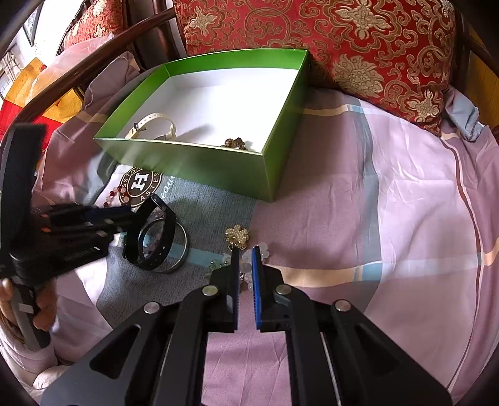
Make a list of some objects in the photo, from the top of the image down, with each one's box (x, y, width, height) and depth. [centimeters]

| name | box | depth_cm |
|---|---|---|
| green box | [94, 48, 214, 153] | 25.5 |
| white watch strap | [125, 112, 51, 29] | 20.5 |
| brown bead jewelry | [221, 137, 26, 13] | 22.0 |
| black wristband | [123, 194, 53, 76] | 16.1 |
| gold flower ring | [225, 224, 24, 26] | 16.9 |

